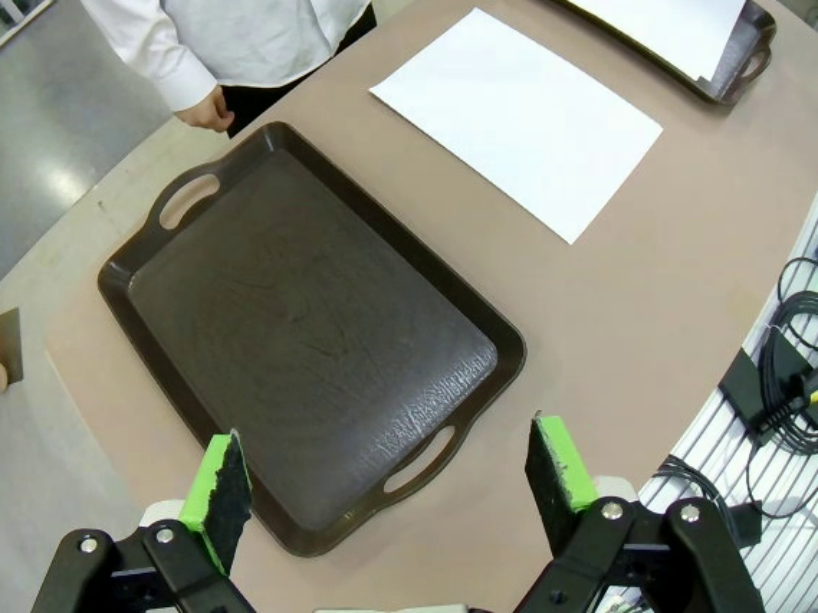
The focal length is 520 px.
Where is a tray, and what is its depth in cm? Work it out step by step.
Position in the image: (292, 318)
Edges: (200, 440), (401, 224)
Span in pixels = √((401 − 200)² + (440 − 224)²) = 295 px
Actual span ≈ 29.1 cm
Depth = focal length × actual span / span in pixels = 520 × 29.1 / 295 = 51.3 cm
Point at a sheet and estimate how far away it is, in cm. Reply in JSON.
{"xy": [528, 120], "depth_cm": 57.0}
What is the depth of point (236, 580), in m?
0.43
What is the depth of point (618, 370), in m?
0.46
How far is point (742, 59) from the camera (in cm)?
55.8
